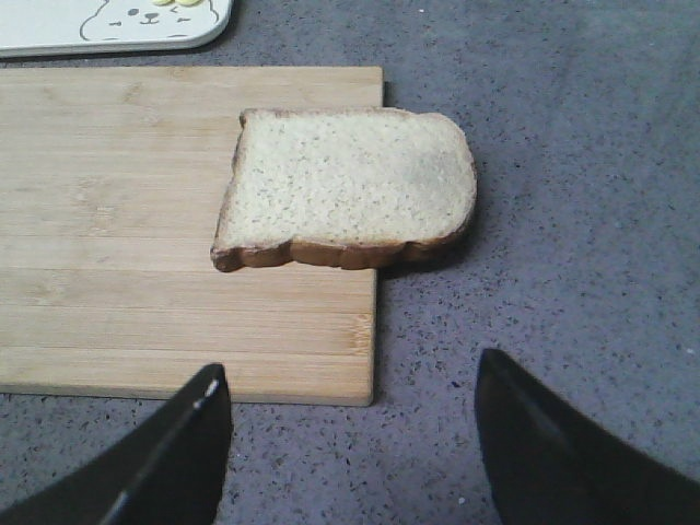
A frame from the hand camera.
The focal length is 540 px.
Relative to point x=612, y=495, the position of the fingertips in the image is higher.
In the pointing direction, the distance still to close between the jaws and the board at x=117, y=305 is 15 centimetres.
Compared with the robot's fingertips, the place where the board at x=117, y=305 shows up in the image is higher.
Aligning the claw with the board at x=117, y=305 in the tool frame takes 12 centimetres left and 5 centimetres down.
